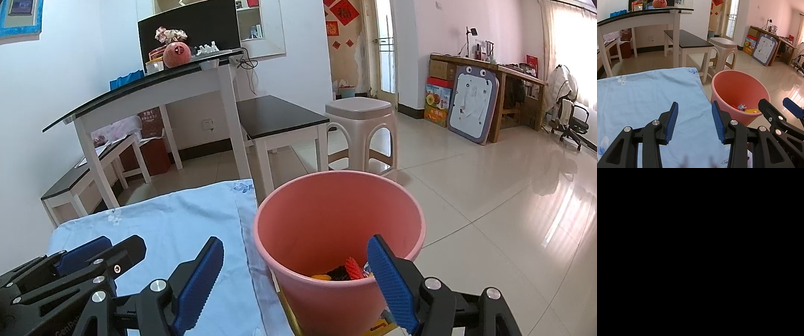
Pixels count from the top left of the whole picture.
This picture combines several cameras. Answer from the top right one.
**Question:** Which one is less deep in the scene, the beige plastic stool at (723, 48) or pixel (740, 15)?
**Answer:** The beige plastic stool at (723, 48).

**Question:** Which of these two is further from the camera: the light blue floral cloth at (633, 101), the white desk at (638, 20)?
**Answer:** The white desk.

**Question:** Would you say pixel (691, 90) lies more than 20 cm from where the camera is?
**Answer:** Yes.

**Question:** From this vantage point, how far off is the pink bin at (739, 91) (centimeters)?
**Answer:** 42.7 cm.

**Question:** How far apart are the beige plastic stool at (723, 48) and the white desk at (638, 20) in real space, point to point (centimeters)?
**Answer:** 80.7 cm.

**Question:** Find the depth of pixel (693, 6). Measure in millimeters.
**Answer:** 1410 mm.

